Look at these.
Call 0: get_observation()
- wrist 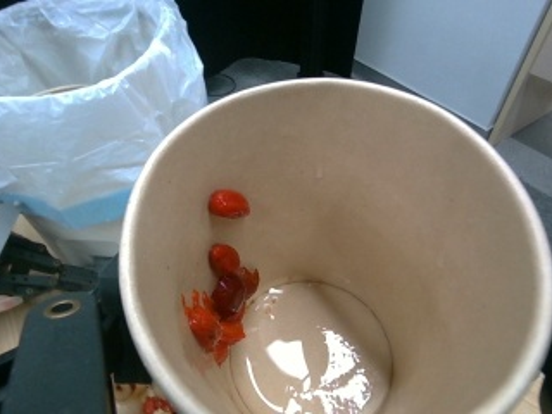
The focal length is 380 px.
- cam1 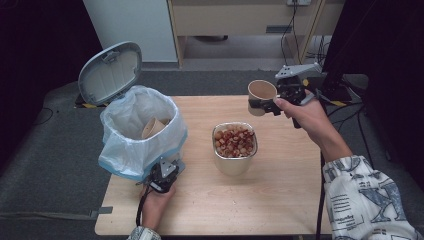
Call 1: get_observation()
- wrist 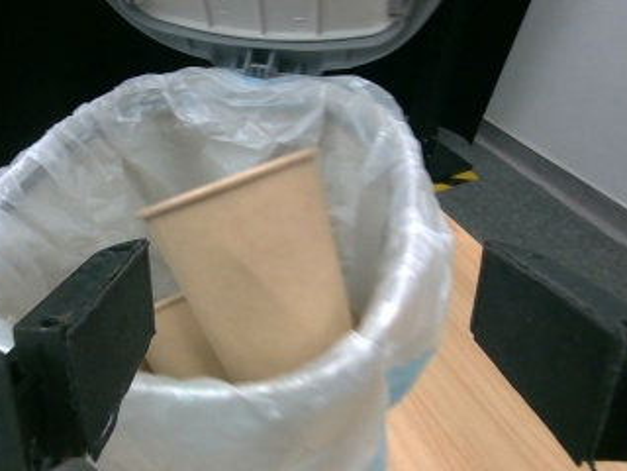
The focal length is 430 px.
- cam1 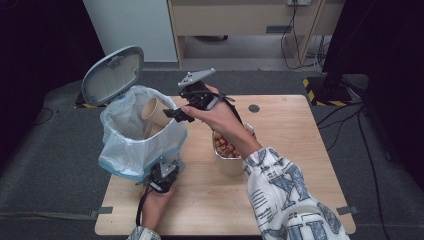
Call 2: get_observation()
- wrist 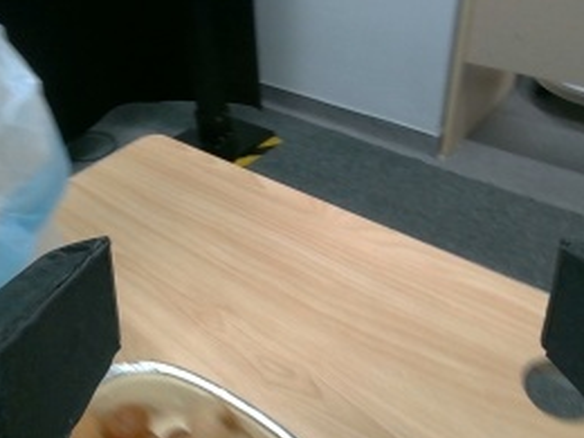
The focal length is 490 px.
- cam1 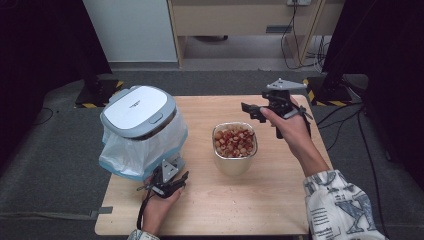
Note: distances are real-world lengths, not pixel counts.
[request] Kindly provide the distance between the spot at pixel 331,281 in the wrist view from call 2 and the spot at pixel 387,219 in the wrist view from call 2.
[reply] Around 1.018 meters, point to point.
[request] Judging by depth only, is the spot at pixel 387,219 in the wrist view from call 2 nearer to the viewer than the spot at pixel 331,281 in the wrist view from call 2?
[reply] no
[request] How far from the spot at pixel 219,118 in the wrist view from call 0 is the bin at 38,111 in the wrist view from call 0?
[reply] Roughly 0.226 meters in a straight line.
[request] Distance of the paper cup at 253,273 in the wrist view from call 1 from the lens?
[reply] Around 0.157 meters.
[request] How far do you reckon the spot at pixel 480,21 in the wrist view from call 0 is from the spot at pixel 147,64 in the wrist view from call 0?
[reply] roughly 1.430 meters
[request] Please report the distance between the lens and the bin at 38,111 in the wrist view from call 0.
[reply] I'd say 0.254 meters.
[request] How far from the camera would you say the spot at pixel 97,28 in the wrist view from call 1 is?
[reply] About 1.027 meters from the camera.
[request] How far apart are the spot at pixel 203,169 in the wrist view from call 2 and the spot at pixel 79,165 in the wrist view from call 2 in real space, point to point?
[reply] ~1.208 meters
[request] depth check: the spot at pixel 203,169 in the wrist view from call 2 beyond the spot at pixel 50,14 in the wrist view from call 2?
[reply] no
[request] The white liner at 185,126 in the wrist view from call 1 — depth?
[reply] The camera is 0.264 meters from the white liner at 185,126 in the wrist view from call 1.
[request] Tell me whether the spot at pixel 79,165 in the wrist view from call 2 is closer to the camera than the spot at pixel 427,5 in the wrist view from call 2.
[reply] no
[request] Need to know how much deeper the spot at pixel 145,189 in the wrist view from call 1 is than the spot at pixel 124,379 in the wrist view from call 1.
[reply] Close to 0.198 meters.
